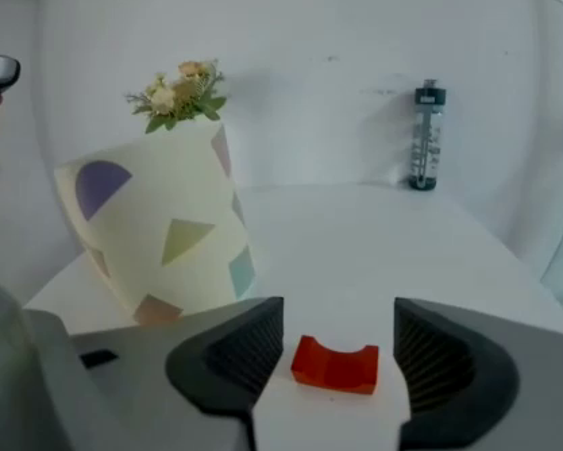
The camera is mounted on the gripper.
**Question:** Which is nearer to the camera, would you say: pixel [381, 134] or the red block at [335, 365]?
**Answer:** red block at [335, 365]

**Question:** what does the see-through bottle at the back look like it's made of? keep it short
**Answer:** clear plastic or glass, with dark ends

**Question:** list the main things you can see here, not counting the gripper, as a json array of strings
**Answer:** ["red block", "cream container with colored shapes", "flowers with green leaves", "clear bottle with dark cap and base", "white table", "white wall"]

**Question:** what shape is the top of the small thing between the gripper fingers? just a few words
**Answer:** curved inward, like a shallow dip

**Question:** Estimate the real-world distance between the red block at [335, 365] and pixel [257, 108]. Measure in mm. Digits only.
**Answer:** 514

